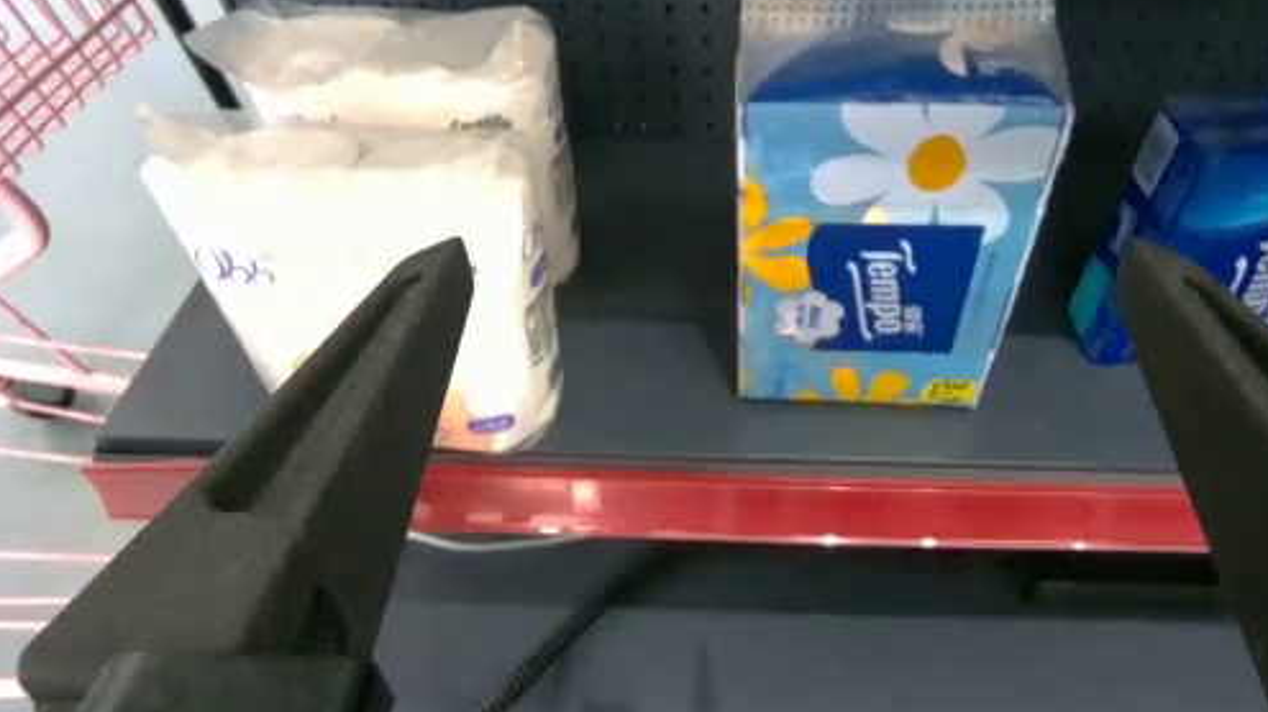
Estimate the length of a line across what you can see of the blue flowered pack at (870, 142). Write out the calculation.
Actual size ≈ 13.2 cm
Edge pixels: (739, 142), (1064, 142)
Apparent size = 1064 − 739 = 325 px
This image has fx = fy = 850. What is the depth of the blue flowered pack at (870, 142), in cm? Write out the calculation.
Distance = focal length × actual size / apparent size = 850 × 13.2 / 325 = 34.5 cm
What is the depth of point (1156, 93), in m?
0.604
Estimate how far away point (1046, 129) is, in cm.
34.1
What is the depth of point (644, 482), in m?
0.453
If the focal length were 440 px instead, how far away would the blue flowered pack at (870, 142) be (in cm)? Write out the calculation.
Distance = focal length × actual size / apparent size = 440 × 13.2 / 325 = 17.9 cm
